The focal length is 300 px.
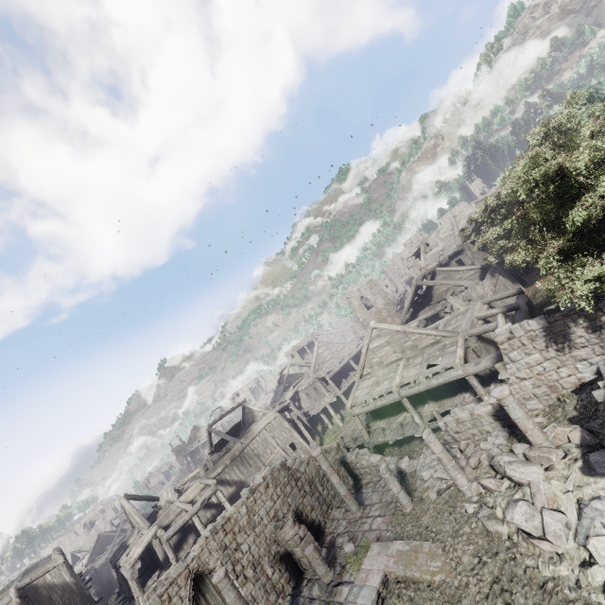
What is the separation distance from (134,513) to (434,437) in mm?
25256

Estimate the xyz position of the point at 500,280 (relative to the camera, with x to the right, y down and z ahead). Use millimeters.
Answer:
(16429, -1843, 25094)

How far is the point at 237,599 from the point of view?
11383 mm

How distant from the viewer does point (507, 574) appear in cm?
868

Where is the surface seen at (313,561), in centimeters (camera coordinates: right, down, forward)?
(49, 1178, 1373)

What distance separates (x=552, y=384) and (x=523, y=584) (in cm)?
668

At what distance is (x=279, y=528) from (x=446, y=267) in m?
25.8

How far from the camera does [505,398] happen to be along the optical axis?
10.1m

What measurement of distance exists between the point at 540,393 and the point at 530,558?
5765 millimetres

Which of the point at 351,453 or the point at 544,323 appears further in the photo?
the point at 351,453

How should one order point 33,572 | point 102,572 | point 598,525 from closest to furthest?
1. point 598,525
2. point 33,572
3. point 102,572

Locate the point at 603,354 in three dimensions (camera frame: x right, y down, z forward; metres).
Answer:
(10.37, 1.81, 10.42)

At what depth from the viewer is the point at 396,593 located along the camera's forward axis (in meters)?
11.0

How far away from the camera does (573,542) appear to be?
7.77m

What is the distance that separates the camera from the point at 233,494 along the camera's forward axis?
2636 centimetres

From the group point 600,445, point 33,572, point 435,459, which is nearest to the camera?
point 600,445

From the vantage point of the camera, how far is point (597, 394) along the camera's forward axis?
7707 millimetres

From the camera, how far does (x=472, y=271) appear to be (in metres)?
28.4

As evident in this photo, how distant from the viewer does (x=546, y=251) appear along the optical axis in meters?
9.91

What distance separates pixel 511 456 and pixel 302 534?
11.0m

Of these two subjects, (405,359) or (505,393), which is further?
(405,359)

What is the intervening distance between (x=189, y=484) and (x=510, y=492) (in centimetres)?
2709

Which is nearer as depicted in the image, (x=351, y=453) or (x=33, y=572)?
(x=351, y=453)
